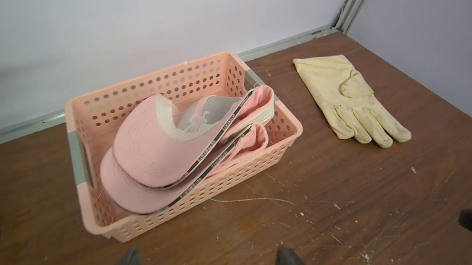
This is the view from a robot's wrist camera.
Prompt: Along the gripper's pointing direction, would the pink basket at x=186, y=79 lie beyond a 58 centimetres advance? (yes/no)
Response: No.

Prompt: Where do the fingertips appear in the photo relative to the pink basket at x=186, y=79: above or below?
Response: Below.

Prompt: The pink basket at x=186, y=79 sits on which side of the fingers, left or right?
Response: Left.

